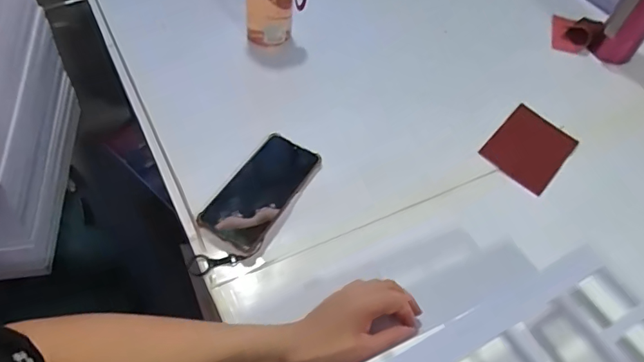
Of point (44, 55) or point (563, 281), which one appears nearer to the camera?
point (563, 281)

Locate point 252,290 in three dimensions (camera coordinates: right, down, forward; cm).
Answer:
(-7.7, 12.1, 52.7)

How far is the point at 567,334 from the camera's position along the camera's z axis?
0.45 metres

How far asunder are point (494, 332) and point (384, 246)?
8.85 inches

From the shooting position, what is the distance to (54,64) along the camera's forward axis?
80.3cm

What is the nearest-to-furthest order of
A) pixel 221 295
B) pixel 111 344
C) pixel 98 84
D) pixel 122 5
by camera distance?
pixel 111 344 < pixel 221 295 < pixel 122 5 < pixel 98 84

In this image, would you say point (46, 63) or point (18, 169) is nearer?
point (18, 169)

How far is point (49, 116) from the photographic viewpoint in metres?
0.78

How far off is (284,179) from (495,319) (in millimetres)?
310

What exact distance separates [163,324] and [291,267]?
0.549 ft

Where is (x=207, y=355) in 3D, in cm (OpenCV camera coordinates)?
(-10.0, 15.2, 41.5)

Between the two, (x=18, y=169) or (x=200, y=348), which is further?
(x=18, y=169)

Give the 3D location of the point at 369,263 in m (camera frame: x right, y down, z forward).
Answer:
(0.056, 0.097, 0.560)

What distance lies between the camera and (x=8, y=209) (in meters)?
0.57

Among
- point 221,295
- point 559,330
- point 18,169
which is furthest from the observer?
point 18,169

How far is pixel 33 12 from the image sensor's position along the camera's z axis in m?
0.71

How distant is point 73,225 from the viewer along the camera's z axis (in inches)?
31.97

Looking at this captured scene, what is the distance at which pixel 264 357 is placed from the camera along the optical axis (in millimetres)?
433

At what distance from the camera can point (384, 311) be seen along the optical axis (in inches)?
18.41

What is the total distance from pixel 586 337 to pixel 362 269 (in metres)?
0.23

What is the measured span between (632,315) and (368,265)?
25.6 centimetres

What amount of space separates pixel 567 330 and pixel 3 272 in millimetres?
723

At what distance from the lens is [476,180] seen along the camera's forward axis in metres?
0.67
